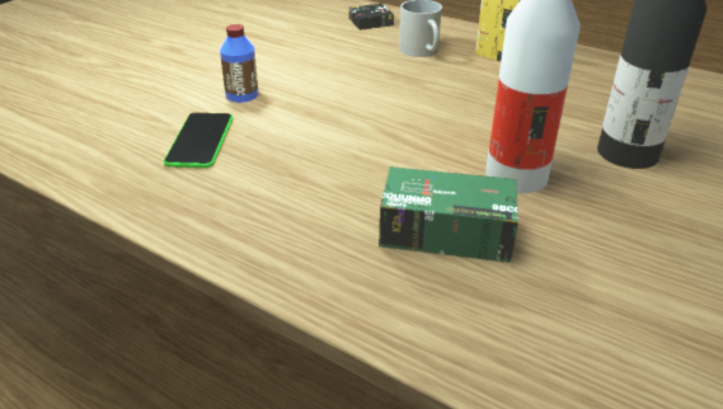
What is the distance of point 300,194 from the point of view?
907 millimetres

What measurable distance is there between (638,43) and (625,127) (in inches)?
4.86

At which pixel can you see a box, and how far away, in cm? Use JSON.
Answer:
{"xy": [371, 17], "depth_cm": 138.4}

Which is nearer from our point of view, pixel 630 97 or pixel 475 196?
pixel 475 196

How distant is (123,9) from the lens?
149.8cm

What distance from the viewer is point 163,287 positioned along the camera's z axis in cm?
161.3

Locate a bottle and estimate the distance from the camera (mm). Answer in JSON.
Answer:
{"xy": [655, 62], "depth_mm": 869}

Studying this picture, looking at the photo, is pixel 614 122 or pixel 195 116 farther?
pixel 195 116

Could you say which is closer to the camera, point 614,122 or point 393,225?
point 393,225

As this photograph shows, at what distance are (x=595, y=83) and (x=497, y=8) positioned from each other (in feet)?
0.743

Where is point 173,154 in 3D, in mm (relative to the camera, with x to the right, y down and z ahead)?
(-287, -77, 974)

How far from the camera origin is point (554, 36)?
0.775 m

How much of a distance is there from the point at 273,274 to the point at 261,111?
412 mm

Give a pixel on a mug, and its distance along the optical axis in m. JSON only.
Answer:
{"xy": [419, 28], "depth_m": 1.245}

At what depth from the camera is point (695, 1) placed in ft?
2.712

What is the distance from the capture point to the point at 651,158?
95.9 centimetres

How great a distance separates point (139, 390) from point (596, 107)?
106.7 cm

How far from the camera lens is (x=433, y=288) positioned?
2.499 ft

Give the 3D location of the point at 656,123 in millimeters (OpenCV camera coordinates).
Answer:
(412, -113, 921)

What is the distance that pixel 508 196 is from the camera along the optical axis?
2.621ft
